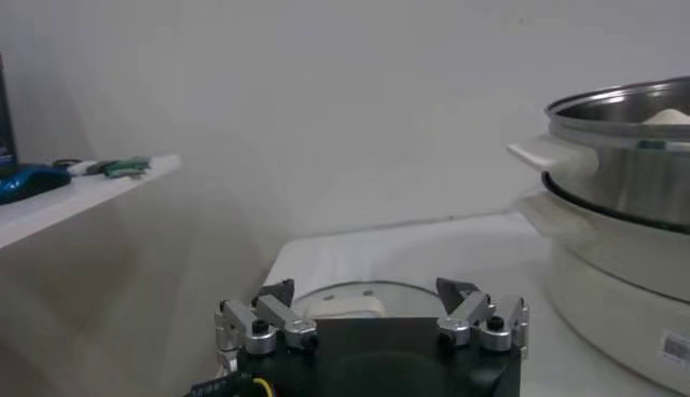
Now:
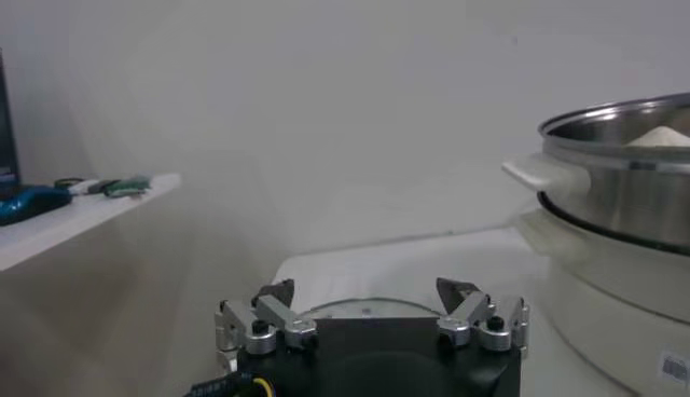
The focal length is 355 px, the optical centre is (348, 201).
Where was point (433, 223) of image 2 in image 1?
[435, 208]
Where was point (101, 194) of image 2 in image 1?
[101, 175]
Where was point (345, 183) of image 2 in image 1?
[346, 167]
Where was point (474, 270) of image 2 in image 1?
[476, 254]
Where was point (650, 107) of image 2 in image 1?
[658, 90]
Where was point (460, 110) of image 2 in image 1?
[464, 93]
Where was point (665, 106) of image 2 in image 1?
[673, 89]
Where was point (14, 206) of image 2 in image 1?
[12, 185]
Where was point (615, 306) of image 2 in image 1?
[617, 288]
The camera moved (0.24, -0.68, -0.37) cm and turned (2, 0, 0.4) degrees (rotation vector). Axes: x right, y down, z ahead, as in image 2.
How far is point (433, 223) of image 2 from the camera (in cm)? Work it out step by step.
Same point in image 1: (435, 208)
Lens distortion: small
Corrected for the turn = (435, 208) rotated by (-2, 0, -0.4) degrees = (435, 220)
Shift in y = 220 - 223 = -3 px, too small to triangulate
Depth by eye ≈ 67.0 cm
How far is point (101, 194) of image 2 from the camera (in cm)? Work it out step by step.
Same point in image 1: (101, 175)
Lens distortion: small
Corrected for the turn = (101, 175) rotated by (-2, 0, -0.4) degrees = (101, 189)
Shift in y = 189 - 194 = -5 px, too small to triangulate
Depth by eye ≈ 47.8 cm
